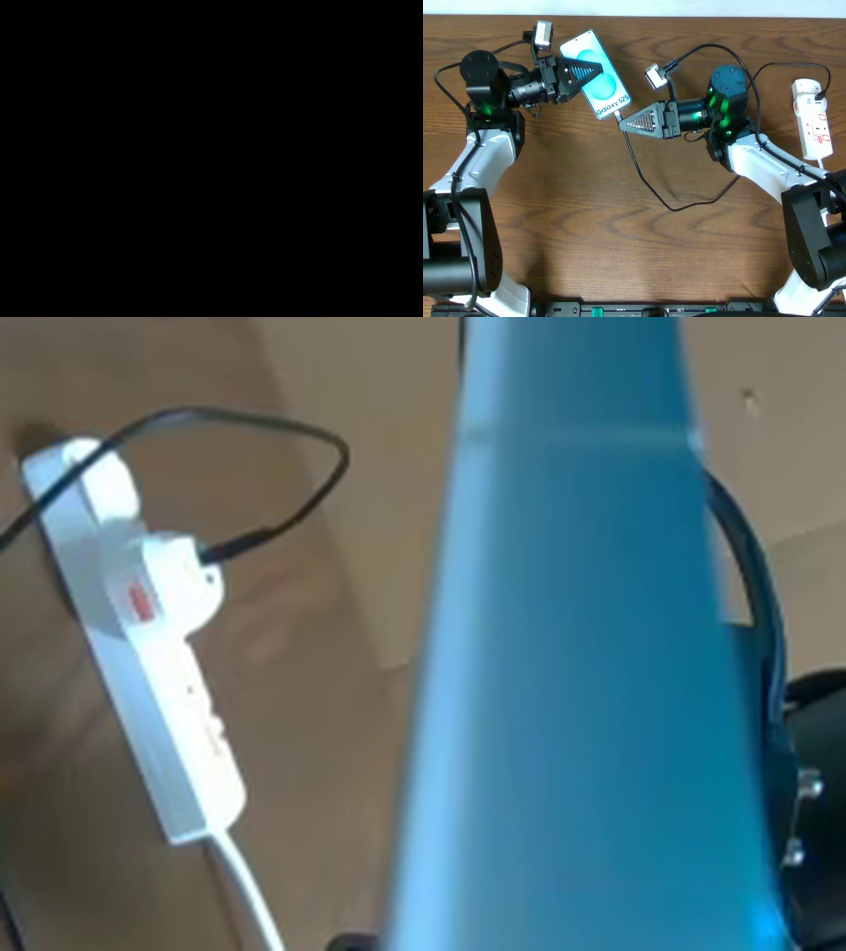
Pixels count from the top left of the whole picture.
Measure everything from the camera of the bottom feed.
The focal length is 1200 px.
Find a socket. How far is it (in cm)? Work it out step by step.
Pixel: (163, 673)
Edge pixels: (96, 466), (236, 818)
Size in pixels = √((236 − 96)² + (818 − 466)²) = 379 px
Actual size ≈ 19.3 cm
Depth = focal length × actual size / size in pixels = 1200 × 19.3 / 379 = 61.1 cm
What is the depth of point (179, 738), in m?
0.59
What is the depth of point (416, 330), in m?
0.99
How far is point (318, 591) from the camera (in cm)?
95.0
